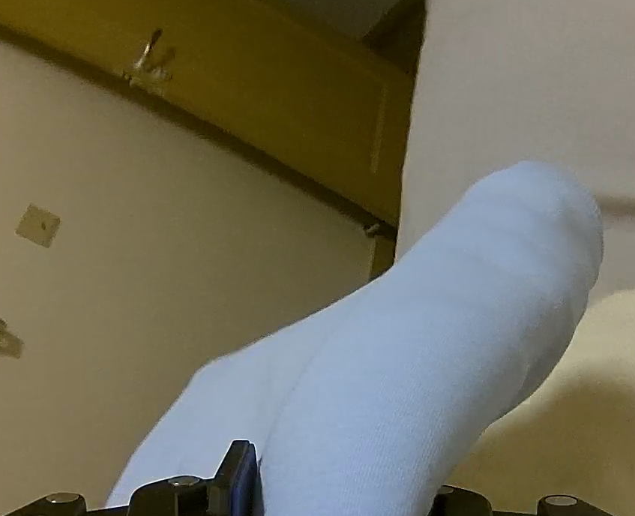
true distance the point at 438,41 to the point at 582,2 - 0.28 m
the point at 302,255 distance from viewpoint - 1.56 m
straight-line distance the point at 360,236 to the point at 54,134 - 0.93 m
distance camera to the point at 222,205 - 1.44 m
the point at 438,41 observed depth - 0.75 m
